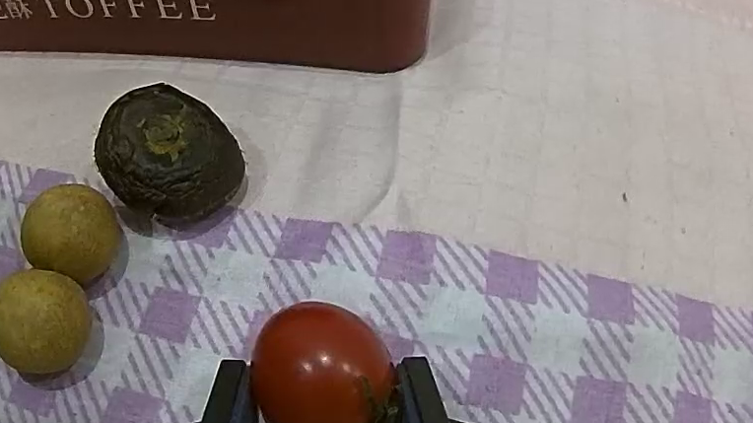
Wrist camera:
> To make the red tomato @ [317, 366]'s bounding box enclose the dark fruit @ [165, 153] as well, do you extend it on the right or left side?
left
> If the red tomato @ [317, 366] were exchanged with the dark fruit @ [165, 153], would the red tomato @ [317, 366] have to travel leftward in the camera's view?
yes
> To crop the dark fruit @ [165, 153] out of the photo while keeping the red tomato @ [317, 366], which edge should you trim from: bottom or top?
top
